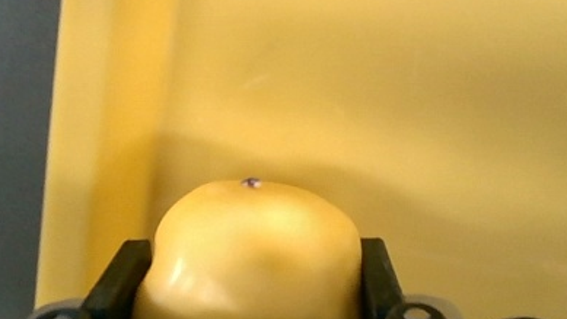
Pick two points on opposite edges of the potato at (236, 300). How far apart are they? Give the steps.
True size ≈ 5.2 cm
Endpoints: (136, 300), (359, 300)
Size in the image = 359 − 136 = 223 px
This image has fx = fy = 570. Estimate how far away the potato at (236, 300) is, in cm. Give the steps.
Depth = focal length × true size / size in the image = 570 × 5.2 / 223 = 13.3 cm
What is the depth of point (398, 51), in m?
0.17
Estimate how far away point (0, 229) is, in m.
0.20
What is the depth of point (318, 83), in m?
0.18
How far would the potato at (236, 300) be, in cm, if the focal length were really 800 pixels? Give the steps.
Depth = focal length × true size / size in the image = 800 × 5.2 / 223 = 18.7 cm
